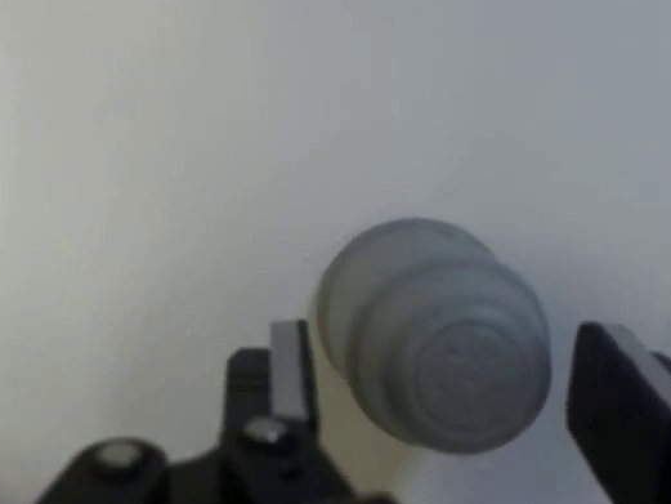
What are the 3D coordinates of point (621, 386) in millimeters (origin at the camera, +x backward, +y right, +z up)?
(-154, 45, -22)

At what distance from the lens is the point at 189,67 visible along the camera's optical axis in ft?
0.75

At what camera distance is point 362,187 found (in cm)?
23.1

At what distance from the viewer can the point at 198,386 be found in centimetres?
23.4

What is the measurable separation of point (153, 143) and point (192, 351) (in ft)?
0.17

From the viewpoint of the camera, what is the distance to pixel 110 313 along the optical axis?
9.13 inches

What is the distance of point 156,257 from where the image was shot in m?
0.23

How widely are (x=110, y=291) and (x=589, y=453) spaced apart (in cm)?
12.1

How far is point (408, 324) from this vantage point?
0.16 metres

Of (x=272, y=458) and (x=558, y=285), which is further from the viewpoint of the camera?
(x=558, y=285)

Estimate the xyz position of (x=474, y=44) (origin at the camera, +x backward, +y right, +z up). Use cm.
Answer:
(-22.9, 3.3, 4.9)

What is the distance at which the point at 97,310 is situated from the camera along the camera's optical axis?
232mm

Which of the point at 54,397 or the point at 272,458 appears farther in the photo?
the point at 54,397

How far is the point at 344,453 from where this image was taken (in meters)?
0.24

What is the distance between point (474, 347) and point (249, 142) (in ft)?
0.30

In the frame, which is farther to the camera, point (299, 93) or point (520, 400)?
point (299, 93)

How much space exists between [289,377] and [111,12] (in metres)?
0.12

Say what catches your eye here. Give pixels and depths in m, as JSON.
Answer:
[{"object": "grey salt cellar", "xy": [455, 365], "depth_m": 0.160}]
